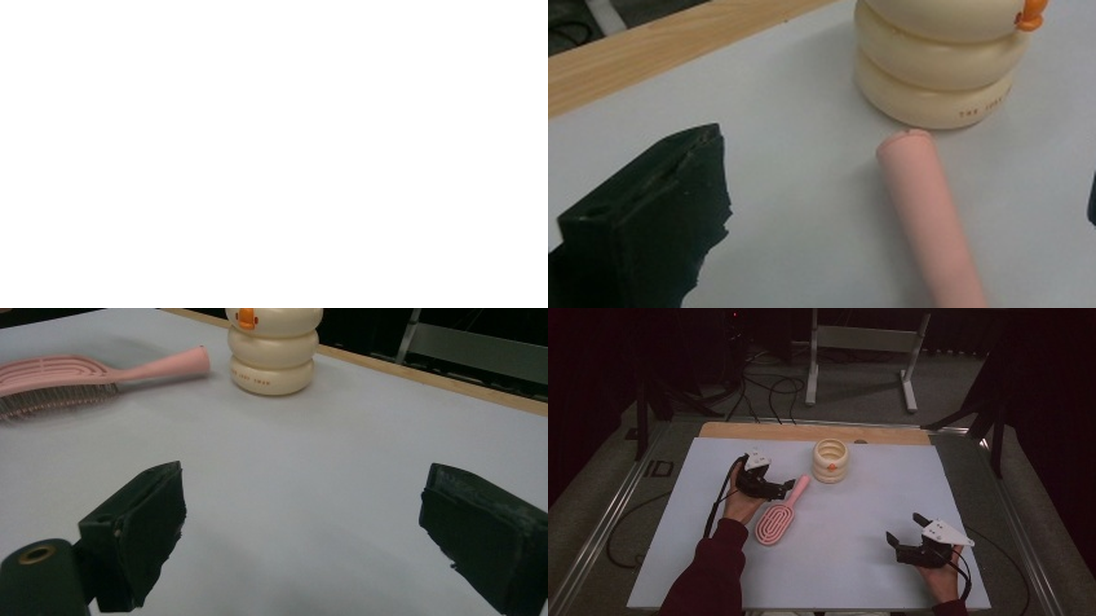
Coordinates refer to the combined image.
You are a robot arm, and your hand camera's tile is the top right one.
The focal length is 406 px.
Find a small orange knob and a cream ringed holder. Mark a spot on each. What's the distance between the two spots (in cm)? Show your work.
Small orange knob: pixel (1033, 4), depth ≈ 18.8 cm
Cream ringed holder: pixel (951, 11), depth ≈ 18.5 cm
Difference across the image ≈ 3.9 cm
Depth difference = 18.8 − 18.5 = 0.3 cm
Distance = √(difference across the image² + depth difference²) = √(3.9² + 0.3²) = 3.9 cm
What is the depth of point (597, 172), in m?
0.221
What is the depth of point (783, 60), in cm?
29.0
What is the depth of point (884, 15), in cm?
20.5
